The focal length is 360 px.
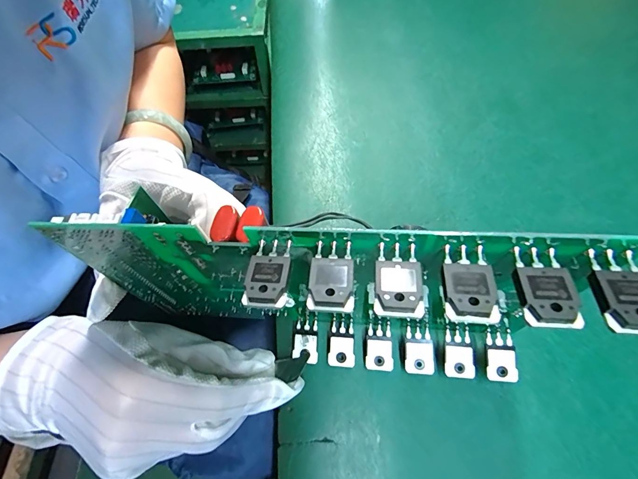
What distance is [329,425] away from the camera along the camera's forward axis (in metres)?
0.215

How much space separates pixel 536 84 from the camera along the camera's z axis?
1.161ft

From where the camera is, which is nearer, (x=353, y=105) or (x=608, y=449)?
(x=608, y=449)

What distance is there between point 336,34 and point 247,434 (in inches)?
16.30

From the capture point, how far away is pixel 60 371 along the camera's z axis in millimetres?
182

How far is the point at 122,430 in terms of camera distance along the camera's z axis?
16.5 cm

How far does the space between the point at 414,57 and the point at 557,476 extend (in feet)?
1.154

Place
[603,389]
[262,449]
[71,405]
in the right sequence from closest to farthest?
[71,405] < [603,389] < [262,449]

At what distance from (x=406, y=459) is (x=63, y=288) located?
262 mm

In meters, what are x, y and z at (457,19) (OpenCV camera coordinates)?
(0.150, -0.241, 0.406)

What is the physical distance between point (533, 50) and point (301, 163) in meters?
0.276

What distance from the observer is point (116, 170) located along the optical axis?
0.798 feet

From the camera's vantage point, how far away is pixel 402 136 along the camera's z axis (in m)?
0.326

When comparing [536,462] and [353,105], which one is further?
[353,105]

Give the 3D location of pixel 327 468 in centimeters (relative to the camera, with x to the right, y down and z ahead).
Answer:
(0.4, 13.0, 20.5)

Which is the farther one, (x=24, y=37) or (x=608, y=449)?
(x=608, y=449)

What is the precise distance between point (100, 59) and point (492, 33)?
1.252 feet

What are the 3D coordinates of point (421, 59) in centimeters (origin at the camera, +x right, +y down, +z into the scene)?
(10.0, -17.7, 36.4)

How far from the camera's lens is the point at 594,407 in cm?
22.5

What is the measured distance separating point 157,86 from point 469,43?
0.315m

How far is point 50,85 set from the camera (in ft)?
0.703

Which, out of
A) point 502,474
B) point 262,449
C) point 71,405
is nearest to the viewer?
point 71,405

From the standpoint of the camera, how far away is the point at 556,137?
1.054 ft
